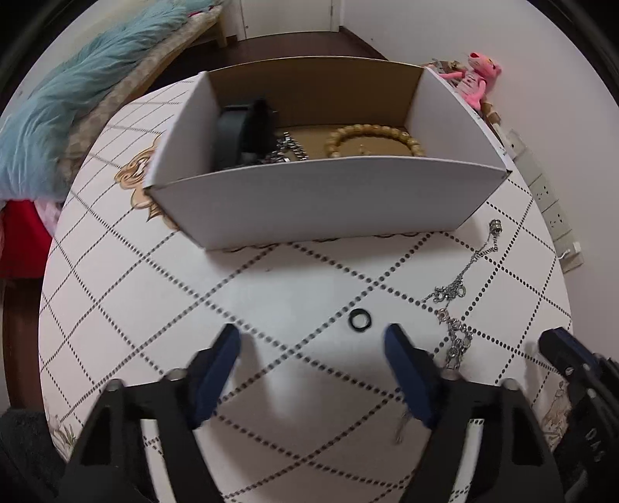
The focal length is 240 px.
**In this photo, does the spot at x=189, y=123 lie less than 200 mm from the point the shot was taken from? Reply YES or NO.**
YES.

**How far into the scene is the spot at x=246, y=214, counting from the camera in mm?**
111 mm.

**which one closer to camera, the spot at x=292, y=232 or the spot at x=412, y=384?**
The spot at x=412, y=384.

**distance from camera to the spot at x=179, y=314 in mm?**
131 mm.

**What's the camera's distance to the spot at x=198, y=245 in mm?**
136 mm.

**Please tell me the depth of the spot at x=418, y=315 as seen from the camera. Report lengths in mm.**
130 mm.

